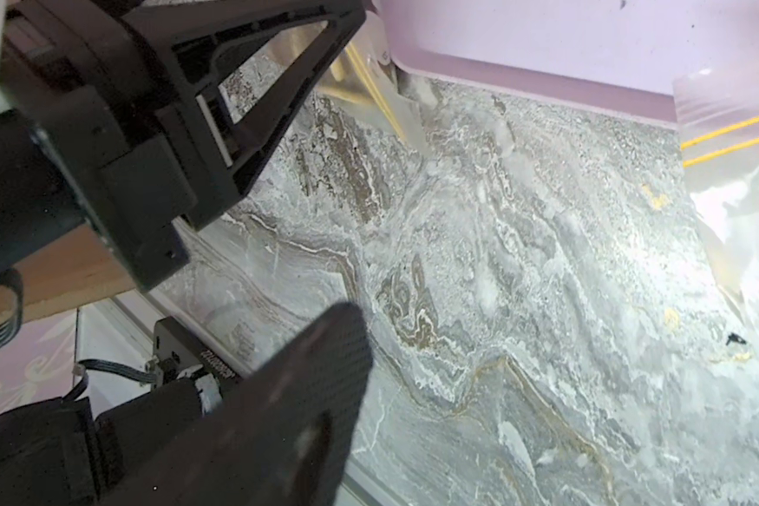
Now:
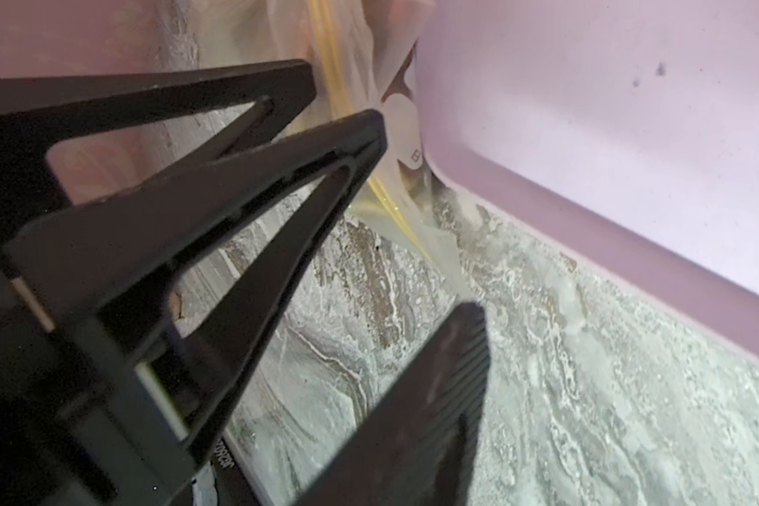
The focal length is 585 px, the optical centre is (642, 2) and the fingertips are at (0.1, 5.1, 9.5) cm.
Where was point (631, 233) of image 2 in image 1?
[539, 71]
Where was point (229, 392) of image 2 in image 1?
[256, 153]
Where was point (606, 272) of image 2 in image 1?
[525, 97]
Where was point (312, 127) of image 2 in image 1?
out of view
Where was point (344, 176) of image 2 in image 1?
[331, 33]
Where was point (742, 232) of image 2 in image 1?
[604, 48]
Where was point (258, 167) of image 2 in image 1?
[271, 3]
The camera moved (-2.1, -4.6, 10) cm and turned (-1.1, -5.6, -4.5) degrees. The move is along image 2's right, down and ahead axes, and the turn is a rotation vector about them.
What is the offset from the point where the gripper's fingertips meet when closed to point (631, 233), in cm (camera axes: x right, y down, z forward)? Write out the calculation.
Match in image 1: (539, 71)
Lens distortion: small
Corrected for the turn = (539, 71) rotated by (1.1, 5.6, 4.5) degrees = (593, 53)
Shift in y = 53 − 233 = -180 px
Pixels from centre = 53 − 2 = 51 px
Depth = (focal length × move down − pixels from centre × move ahead) / shift = (585 × (-4.6) − 51 × 10) / (-180) = (-2691 − 510) / (-180) = -3201 / (-180) = 17.8 cm
Right of the camera ≈ -0.3 cm
Down from the camera ≈ 6.6 cm
From the fingertips = (right, down, depth) − fingertips = (-0.3, 6.6, 17.8) − (0.1, 5.1, 9.5) = (-0.4, 1.5, 8.3) cm
If I closed now, would that point be between the fingertips? no
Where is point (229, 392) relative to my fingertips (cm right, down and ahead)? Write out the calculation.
Match in image 1: (256, 153)
Lens distortion: small
Corrected for the turn = (256, 153) rotated by (1.1, 5.6, 4.5) degrees = (325, 106)
Shift in y = 106 − 392 = -286 px
Pixels from centre = 106 − 2 = 104 px
Depth = (focal length × move down − pixels from centre × move ahead) / shift = (585 × (-4.6) − 104 × 10) / (-286) = (-2691 − 1040) / (-286) = -3731 / (-286) = 13.0 cm
Right of the camera ≈ -9.2 cm
Down from the camera ≈ 8.1 cm
From the fingertips = (right, down, depth) − fingertips = (-9.2, 8.1, 13.0) − (0.1, 5.1, 9.5) = (-9.3, 3.0, 3.5) cm
If I closed now, would that point be between the fingertips? no
